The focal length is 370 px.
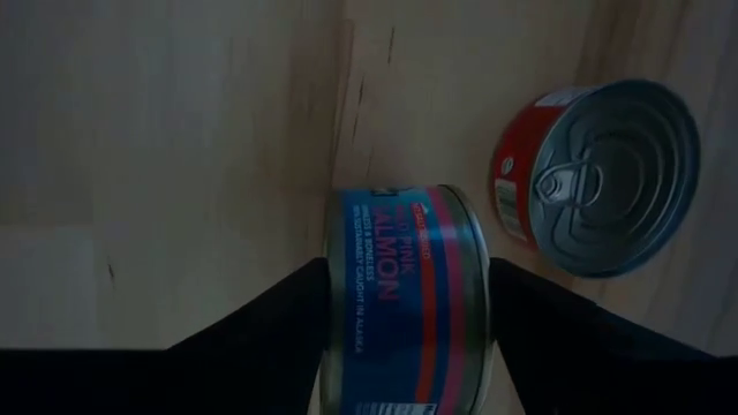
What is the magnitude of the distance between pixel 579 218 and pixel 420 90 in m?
0.088

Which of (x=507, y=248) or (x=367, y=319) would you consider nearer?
(x=367, y=319)

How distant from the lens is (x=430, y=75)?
0.534 feet

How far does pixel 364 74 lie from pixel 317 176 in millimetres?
47

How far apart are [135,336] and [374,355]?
0.124 meters

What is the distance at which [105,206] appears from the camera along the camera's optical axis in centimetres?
14.8

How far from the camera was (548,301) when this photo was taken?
0.250 feet

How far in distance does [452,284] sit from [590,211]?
0.323 ft

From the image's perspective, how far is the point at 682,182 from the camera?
166 millimetres

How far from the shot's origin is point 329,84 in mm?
155

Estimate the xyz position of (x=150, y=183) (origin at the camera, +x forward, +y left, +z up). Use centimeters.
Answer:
(14.9, 8.9, 1.1)

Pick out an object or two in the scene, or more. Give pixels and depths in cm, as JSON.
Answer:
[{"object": "salmon tin", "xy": [404, 289], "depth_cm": 9.7}]

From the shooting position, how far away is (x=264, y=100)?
0.496 ft

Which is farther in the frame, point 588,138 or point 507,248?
point 507,248

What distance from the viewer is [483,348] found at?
0.099 m

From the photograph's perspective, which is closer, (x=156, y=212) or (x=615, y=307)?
(x=156, y=212)

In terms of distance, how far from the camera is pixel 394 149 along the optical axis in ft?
0.549

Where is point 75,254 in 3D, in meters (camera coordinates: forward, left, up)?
(0.149, 0.119, -0.017)
